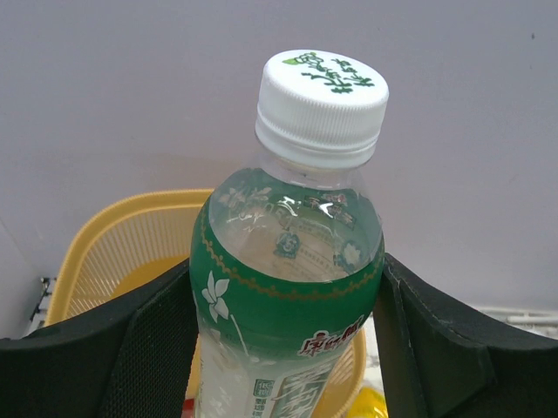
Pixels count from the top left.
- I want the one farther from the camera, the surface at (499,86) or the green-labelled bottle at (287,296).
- The surface at (499,86)
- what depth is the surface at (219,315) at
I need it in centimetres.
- Approx. 10.7 centimetres
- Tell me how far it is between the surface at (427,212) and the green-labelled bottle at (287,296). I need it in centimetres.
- Approx. 45.3 centimetres
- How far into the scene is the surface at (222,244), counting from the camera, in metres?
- Approx. 0.100 metres
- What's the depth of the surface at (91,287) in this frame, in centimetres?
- Approx. 37.3 centimetres
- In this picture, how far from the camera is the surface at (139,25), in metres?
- Approx. 0.333 metres
